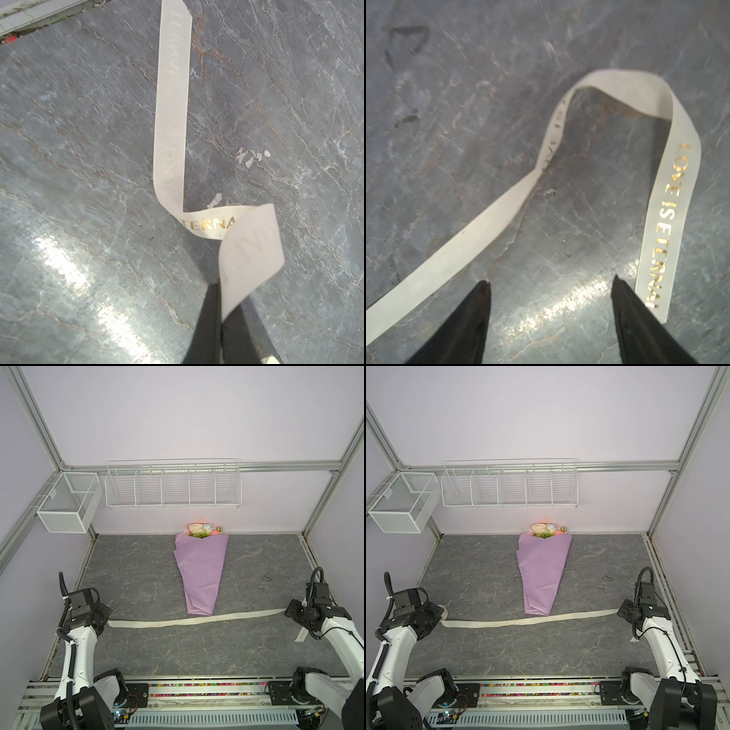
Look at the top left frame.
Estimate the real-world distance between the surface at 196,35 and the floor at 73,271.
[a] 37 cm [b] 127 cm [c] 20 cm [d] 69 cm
[c] 20 cm
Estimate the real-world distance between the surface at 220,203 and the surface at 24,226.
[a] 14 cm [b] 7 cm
[a] 14 cm
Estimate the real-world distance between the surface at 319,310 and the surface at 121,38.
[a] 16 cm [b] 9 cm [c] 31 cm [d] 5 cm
[c] 31 cm
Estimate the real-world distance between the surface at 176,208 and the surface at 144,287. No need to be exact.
6 cm.
